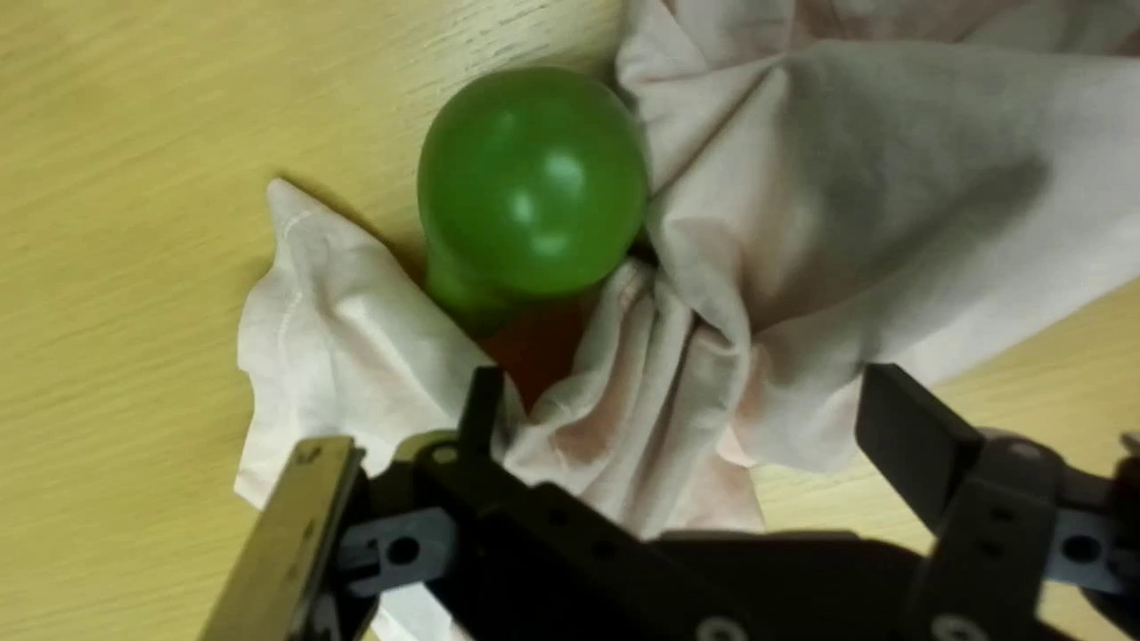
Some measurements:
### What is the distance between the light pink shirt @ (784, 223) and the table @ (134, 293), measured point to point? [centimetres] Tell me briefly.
The estimated distance from the table @ (134, 293) to the light pink shirt @ (784, 223) is 24.5 cm.

